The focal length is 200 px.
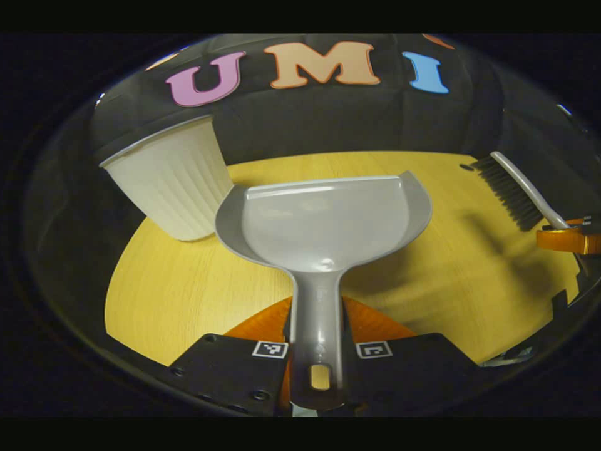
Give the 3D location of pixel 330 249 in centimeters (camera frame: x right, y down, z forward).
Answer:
(2.7, 2.5, 17.8)

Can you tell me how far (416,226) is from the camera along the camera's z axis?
0.488 feet

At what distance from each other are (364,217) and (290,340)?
0.142 meters

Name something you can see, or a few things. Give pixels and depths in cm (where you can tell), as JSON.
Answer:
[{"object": "broom", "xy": [517, 188]}, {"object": "grey dustpan", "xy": [323, 222], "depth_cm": 19.5}, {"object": "yellow desktop", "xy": [185, 282]}, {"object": "white ribbed garbage bin", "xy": [173, 181], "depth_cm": 21.1}]

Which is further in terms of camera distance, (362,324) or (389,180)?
(389,180)

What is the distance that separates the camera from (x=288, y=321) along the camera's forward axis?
10.2cm

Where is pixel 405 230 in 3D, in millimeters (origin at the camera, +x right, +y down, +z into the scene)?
(95, 5, 162)

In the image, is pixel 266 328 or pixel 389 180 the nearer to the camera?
pixel 266 328

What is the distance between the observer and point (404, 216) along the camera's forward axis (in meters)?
0.173

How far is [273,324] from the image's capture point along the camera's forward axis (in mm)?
99

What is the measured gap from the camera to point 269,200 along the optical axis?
0.738 ft

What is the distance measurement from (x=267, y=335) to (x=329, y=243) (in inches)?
4.50

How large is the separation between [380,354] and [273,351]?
4.4 centimetres

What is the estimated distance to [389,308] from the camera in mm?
185

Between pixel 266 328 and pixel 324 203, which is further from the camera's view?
pixel 324 203

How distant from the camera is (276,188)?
22.6cm

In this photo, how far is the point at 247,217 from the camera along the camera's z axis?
0.218 m

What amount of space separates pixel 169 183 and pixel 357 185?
228 millimetres
